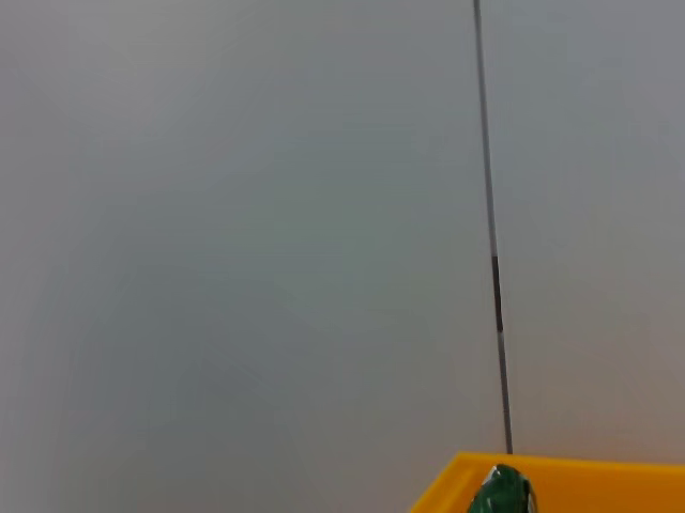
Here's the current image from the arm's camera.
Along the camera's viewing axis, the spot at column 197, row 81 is 41.7 centimeters out.
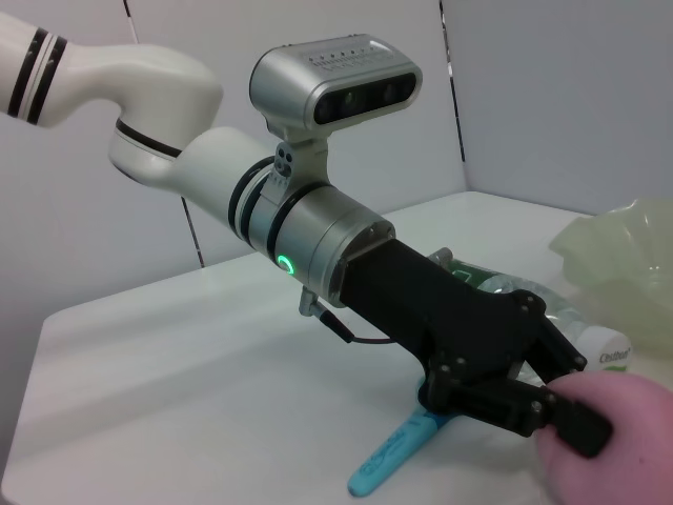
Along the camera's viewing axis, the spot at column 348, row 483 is 34.2 centimeters out.
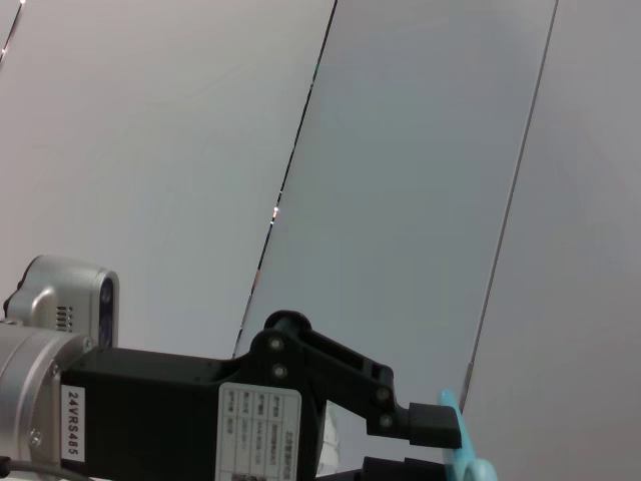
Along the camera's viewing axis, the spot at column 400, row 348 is 66.7 centimeters out.
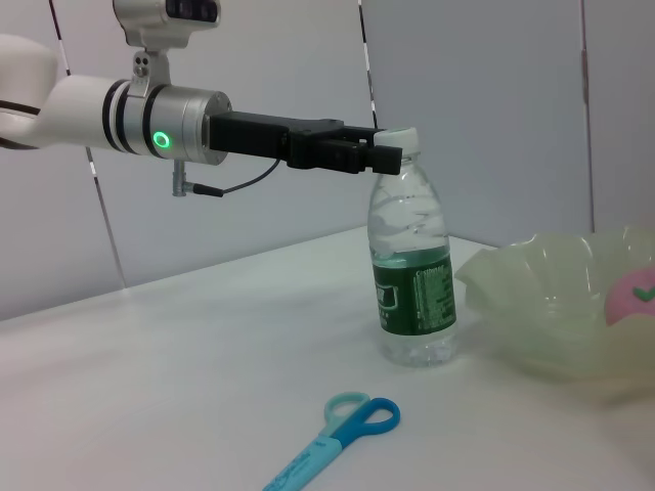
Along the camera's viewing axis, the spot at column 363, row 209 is 94.5 centimeters out.
